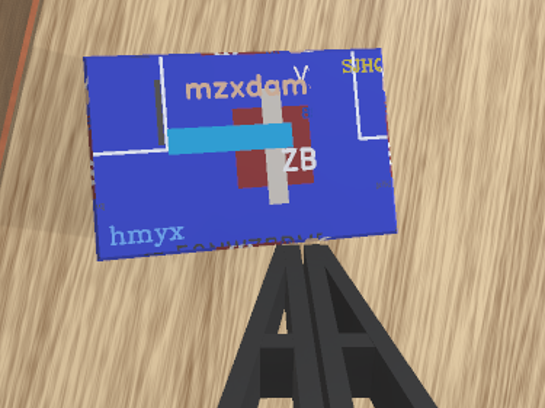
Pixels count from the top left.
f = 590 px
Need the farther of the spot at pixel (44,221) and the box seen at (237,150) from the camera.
That's the spot at pixel (44,221).
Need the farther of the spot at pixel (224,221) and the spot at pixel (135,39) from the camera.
That's the spot at pixel (135,39).
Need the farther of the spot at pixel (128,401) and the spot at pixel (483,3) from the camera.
That's the spot at pixel (483,3).
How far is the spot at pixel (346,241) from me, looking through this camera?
24.4 cm from the camera.
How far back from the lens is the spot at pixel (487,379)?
Its depth is about 25.8 cm.
